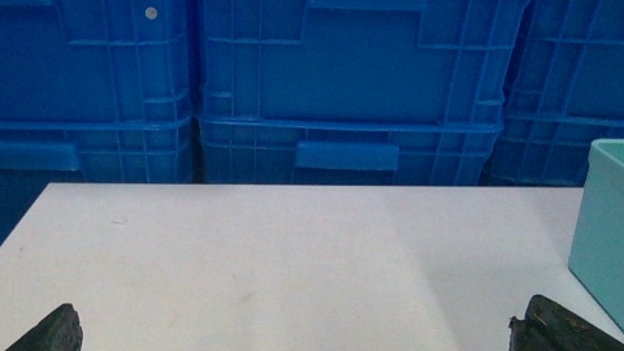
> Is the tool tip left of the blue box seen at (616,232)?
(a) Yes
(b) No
(a) Yes
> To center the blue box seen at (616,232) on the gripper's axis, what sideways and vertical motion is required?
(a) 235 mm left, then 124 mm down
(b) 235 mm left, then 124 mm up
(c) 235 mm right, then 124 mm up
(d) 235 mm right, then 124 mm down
(d) 235 mm right, then 124 mm down
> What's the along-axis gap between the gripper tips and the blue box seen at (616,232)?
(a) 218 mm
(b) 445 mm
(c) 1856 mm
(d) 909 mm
(a) 218 mm
